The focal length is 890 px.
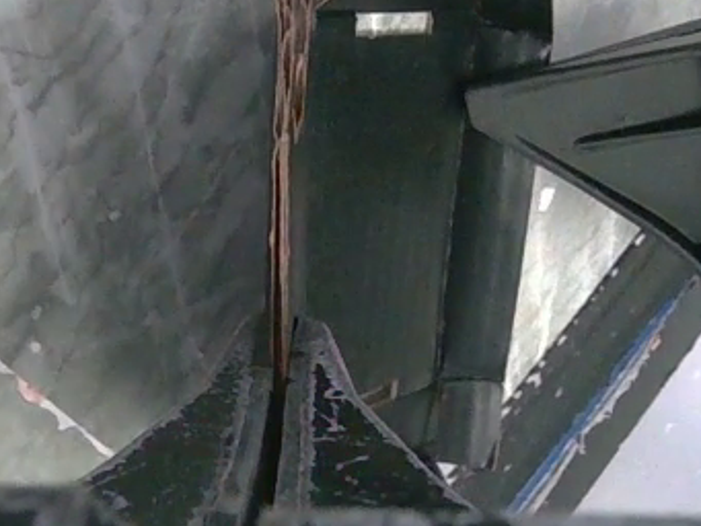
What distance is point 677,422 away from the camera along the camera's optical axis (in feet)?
1.71

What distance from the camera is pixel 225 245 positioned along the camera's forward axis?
0.786 ft

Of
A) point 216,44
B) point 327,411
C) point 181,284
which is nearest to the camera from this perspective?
point 327,411

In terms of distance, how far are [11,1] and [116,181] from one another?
4.9cm

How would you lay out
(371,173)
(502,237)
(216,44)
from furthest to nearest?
(502,237) > (371,173) > (216,44)

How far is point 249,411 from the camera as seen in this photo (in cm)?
10.1

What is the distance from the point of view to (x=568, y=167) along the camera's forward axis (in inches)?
10.32

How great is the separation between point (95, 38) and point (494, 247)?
0.14 m

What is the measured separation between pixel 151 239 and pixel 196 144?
2.6 centimetres

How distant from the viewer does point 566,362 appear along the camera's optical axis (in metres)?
0.40

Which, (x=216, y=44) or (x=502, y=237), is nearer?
(x=216, y=44)

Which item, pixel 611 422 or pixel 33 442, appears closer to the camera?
pixel 33 442

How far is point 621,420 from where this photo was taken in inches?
18.03

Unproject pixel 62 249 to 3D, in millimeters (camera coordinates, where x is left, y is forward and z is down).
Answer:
(67, 206, -3)

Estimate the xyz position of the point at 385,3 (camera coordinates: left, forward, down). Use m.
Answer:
(-0.009, 0.238, -0.070)

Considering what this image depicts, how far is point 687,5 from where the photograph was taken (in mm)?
360

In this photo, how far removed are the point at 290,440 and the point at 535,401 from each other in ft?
1.04

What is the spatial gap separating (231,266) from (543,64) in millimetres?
111

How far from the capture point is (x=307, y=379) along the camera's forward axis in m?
0.11

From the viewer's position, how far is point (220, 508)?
0.07m

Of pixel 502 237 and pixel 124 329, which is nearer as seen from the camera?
pixel 124 329

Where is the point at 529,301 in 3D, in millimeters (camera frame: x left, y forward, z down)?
(-72, 361, 15)

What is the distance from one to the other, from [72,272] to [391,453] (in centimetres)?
14.0
